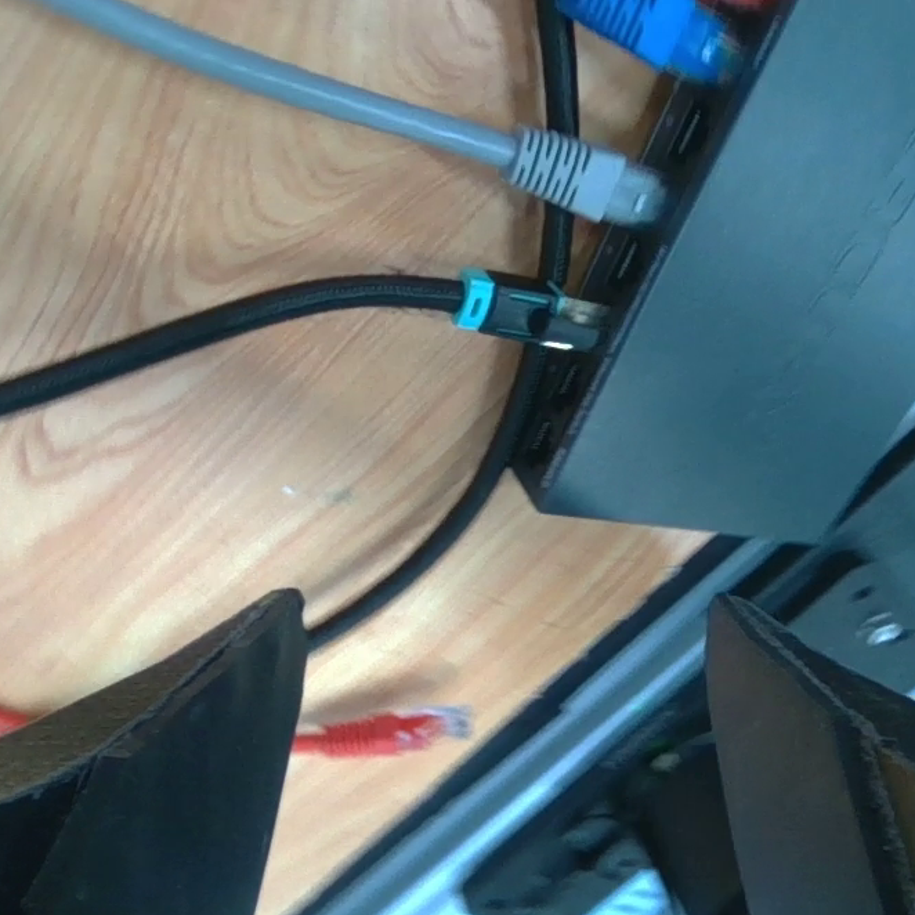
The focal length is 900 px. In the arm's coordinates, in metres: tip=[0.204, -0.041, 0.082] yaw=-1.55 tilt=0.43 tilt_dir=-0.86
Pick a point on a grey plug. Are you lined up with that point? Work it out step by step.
Grey plug: at (588, 183)
Spot straight below the gripper: (393, 398)
Offset right in the image: about 0.035 m
Offset up in the image: about 0.054 m
Image right, in the arm's axes = (cos(yaw), sin(yaw)) = (cos(-1.55), sin(-1.55)) = (0.021, -1.000)
Image up, in the arm's axes = (-sin(yaw), cos(yaw)) = (1.000, 0.021)
Move = offset right * image right + offset up * image up = 0.035 * (0.021, -1.000) + 0.054 * (1.000, 0.021) = (0.055, -0.034) m
Target = tip + move = (0.204, -0.041) + (0.055, -0.034) = (0.259, -0.075) m
Distance to move = sqrt(0.055^2 + (-0.034)^2) = 0.065 m
Lined up (within 0.02 m)? 0.065 >= 0.02, so no
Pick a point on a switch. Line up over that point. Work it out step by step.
Switch: at (857, 248)
Spot straight below the gripper: (393, 398)
Offset right in the image: about 0.100 m
Offset up in the image: about 0.036 m
Image right, in the arm's axes = (cos(yaw), sin(yaw)) = (cos(-1.55), sin(-1.55)) = (0.021, -1.000)
Image up, in the arm's axes = (-sin(yaw), cos(yaw)) = (1.000, 0.021)
Move = offset right * image right + offset up * image up = 0.100 * (0.021, -1.000) + 0.036 * (1.000, 0.021) = (0.038, -0.099) m
Target = tip + move = (0.204, -0.041) + (0.038, -0.099) = (0.242, -0.140) m
Distance to move = sqrt(0.038^2 + (-0.099)^2) = 0.106 m
Lined up to begin with (within 0.02 m)? 0.106 >= 0.02, so no
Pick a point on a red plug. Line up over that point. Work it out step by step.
Red plug: at (391, 731)
Spot straight below the gripper: (393, 398)
Offset right in the image: about -0.009 m
Offset up in the image: about -0.107 m
Image right, in the arm's axes = (cos(yaw), sin(yaw)) = (cos(-1.55), sin(-1.55)) = (0.021, -1.000)
Image up, in the arm's axes = (-sin(yaw), cos(yaw)) = (1.000, 0.021)
Move = offset right * image right + offset up * image up = -0.009 * (0.021, -1.000) + (-0.107) * (1.000, 0.021) = (-0.107, 0.007) m
Target = tip + move = (0.204, -0.041) + (-0.107, 0.007) = (0.097, -0.034) m
Distance to move = sqrt((-0.107)^2 + 0.007^2) = 0.107 m
Lined up to begin with (within 0.02 m)? 0.107 >= 0.02, so no
